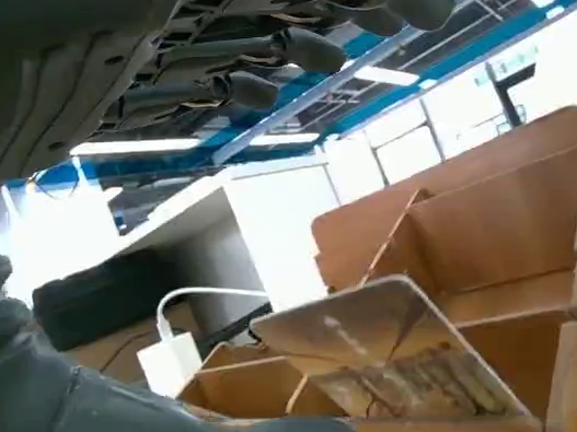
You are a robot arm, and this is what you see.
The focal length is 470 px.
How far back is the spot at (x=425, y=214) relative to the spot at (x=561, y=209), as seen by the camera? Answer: ~3.6 cm
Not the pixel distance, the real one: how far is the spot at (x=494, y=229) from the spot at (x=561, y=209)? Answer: ~3.0 cm
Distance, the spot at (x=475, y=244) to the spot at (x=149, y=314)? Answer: ~67.0 cm
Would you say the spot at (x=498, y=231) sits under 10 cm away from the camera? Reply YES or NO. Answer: NO
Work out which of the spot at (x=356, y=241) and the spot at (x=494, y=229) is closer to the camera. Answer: the spot at (x=494, y=229)
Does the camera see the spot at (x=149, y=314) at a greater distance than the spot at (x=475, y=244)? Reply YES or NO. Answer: YES
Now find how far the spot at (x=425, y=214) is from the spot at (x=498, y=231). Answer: ~3.6 cm
